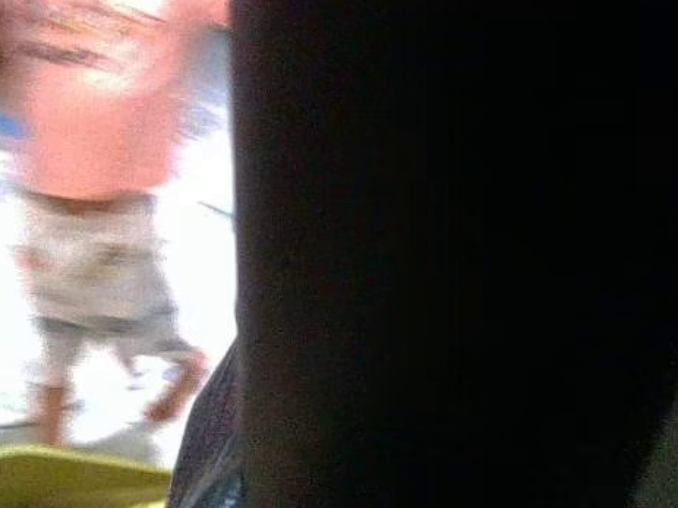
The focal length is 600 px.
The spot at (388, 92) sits 74mm from the camera.
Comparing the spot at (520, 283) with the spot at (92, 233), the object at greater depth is the spot at (92, 233).
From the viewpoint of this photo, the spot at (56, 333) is 992mm away.
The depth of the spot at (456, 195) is 75mm.
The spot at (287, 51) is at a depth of 75mm.
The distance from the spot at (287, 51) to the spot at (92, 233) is 904mm.
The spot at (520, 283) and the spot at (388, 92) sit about 29mm from each other.
